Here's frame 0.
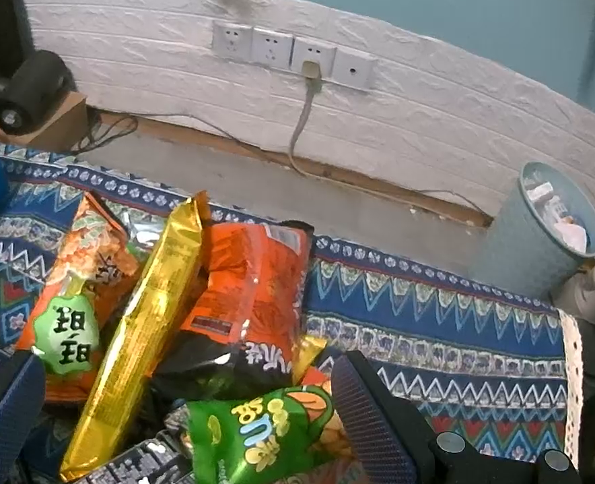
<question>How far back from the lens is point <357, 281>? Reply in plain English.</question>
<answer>I'd say 38.1cm.</answer>
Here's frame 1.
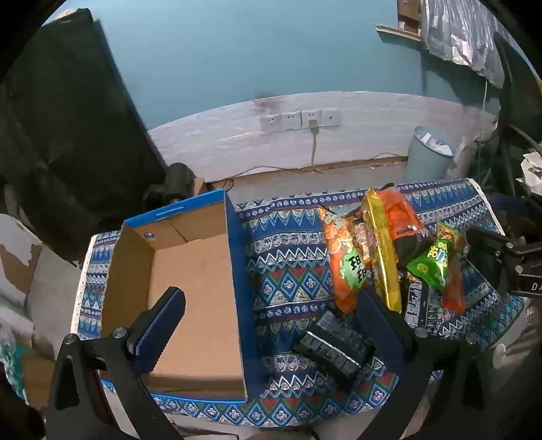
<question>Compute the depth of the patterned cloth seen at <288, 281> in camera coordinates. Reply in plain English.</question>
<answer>Maybe 31.9cm.</answer>
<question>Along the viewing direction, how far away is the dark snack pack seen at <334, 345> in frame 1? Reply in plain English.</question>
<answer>23.4cm.</answer>
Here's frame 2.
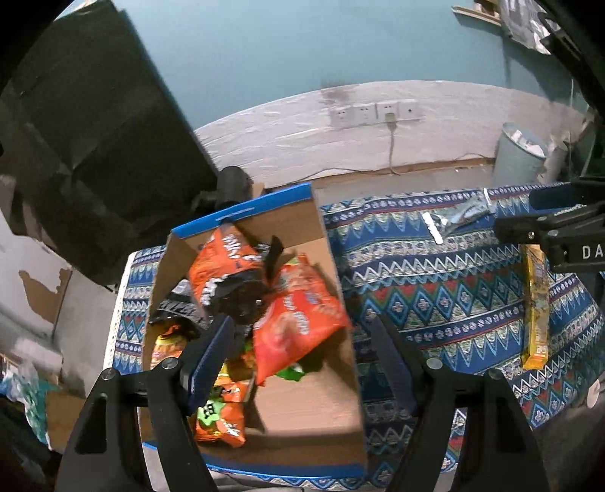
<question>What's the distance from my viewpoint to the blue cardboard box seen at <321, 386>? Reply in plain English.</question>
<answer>Maybe 24.7cm.</answer>
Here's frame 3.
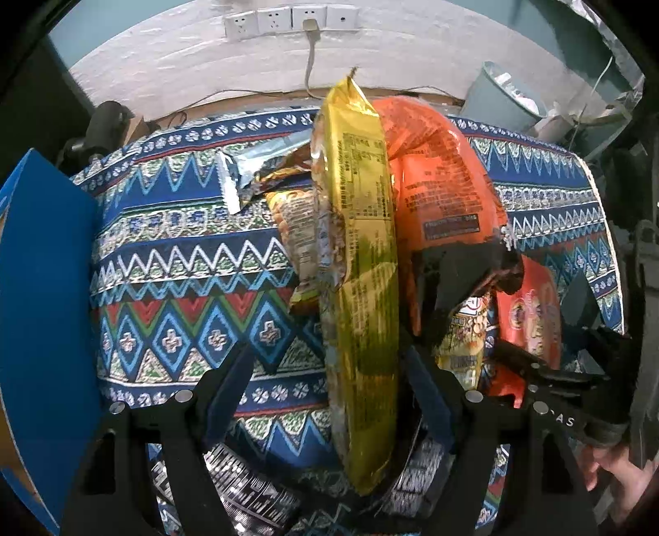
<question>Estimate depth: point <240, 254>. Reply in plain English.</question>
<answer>It's 16.7cm away.</answer>
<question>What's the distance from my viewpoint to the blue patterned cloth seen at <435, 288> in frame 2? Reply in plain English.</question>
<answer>26.7cm from the camera.</answer>
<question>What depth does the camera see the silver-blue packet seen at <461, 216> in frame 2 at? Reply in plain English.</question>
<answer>Maybe 28.2cm.</answer>
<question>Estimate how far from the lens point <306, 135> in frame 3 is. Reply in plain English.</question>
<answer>I'd say 15.5cm.</answer>
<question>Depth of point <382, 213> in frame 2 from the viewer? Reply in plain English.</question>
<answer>Looks like 33.5cm.</answer>
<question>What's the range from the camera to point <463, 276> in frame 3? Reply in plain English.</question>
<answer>Close to 10.4cm.</answer>
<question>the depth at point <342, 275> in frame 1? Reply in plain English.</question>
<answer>Maybe 27.6cm.</answer>
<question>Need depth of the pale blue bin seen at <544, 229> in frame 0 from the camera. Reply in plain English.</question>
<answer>The camera is 67.0cm from the pale blue bin seen at <544, 229> in frame 0.</answer>
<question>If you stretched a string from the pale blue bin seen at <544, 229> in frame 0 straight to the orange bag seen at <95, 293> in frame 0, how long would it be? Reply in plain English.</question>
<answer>It comes to 73.1cm.</answer>
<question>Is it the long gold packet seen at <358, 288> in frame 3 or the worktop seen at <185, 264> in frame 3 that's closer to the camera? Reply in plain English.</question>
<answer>Pretty sure it's the long gold packet.</answer>
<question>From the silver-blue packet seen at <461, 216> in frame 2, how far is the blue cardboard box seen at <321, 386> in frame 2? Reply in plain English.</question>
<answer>The distance is about 30.6cm.</answer>
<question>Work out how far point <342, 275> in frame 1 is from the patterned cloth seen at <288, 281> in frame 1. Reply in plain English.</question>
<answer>The distance is about 8.7cm.</answer>
